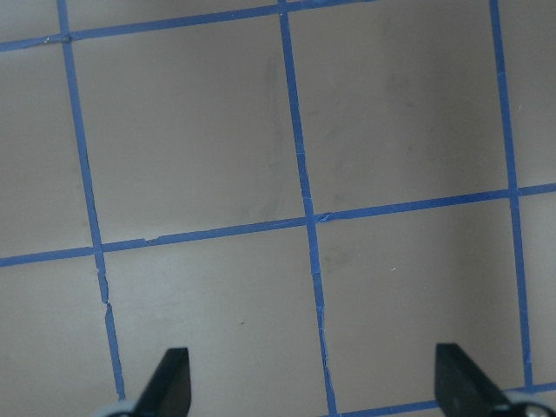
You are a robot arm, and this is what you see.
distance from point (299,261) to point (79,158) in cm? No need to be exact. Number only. 27
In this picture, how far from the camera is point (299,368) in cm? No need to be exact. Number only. 47
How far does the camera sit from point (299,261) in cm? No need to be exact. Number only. 46
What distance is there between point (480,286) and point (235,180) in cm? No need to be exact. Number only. 31
